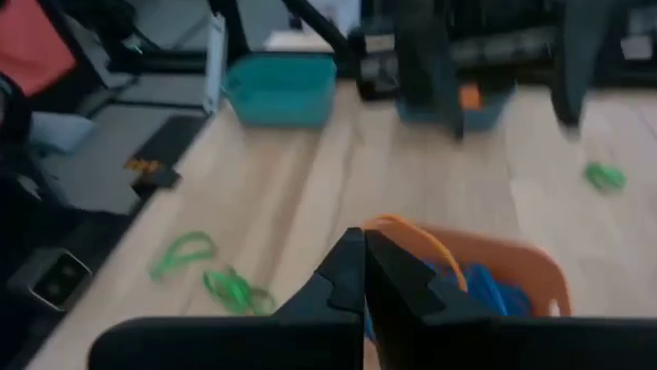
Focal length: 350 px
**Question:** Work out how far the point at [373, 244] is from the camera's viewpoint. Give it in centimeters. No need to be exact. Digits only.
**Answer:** 9

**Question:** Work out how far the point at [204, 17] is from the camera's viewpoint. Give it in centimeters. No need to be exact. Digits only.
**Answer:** 301

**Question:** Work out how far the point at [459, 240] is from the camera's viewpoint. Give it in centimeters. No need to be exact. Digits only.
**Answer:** 28

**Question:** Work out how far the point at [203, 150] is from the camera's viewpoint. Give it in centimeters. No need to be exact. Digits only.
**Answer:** 48

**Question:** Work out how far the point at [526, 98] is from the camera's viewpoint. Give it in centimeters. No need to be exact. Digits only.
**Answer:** 51

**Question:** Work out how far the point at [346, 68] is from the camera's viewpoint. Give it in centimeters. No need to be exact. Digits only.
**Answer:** 58

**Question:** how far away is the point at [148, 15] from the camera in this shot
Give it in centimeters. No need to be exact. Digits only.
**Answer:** 313

